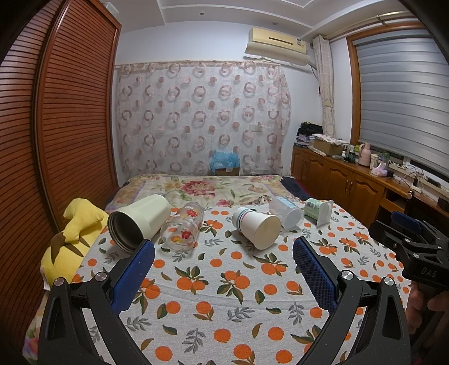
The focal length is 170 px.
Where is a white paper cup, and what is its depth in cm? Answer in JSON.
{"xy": [258, 227], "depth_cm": 29.3}
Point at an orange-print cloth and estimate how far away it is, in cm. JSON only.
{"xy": [224, 295], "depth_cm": 22.1}
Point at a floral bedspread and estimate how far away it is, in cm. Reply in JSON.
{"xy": [202, 188], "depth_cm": 132.7}
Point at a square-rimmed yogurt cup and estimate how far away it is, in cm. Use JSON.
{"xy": [320, 209], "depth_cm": 37.7}
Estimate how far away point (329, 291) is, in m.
0.060
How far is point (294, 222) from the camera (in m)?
0.376
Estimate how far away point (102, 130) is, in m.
0.952
